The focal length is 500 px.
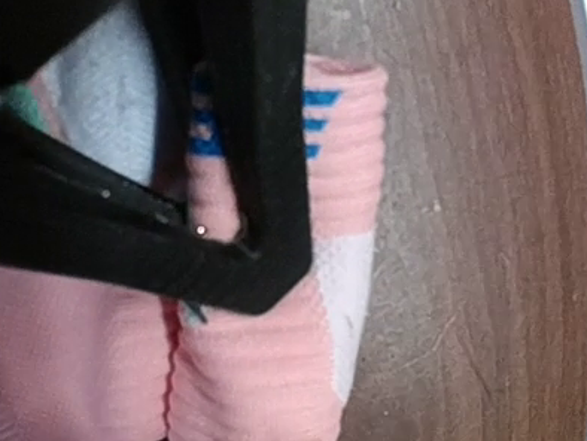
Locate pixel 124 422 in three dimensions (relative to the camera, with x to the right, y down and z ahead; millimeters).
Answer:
(-38, 46, 103)

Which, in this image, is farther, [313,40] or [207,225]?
[313,40]

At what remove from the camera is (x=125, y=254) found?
0.198 ft

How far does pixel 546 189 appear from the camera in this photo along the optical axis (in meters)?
0.128

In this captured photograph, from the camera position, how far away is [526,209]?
12.7 cm

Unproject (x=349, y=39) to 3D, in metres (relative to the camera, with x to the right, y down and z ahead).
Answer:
(0.013, -0.042, 0.112)

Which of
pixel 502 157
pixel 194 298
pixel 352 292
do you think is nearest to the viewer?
pixel 194 298

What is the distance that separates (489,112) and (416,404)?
79 millimetres

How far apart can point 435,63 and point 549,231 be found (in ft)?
0.188

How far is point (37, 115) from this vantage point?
0.285ft

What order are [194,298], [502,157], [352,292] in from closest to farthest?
1. [194,298]
2. [352,292]
3. [502,157]

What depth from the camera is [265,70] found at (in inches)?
2.45

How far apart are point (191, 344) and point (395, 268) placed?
5.5 cm

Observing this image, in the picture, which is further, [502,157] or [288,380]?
[502,157]

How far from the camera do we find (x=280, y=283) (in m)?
0.087

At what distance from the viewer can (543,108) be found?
125mm

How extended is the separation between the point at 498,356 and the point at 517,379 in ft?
0.040

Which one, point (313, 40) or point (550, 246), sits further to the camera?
point (550, 246)

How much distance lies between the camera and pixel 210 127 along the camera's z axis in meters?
0.075

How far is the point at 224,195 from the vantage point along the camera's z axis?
78 mm

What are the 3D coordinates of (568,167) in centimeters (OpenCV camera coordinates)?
(7.9, -1.5, 12.9)

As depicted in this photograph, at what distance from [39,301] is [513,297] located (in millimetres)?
121

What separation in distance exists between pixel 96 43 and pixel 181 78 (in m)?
0.020
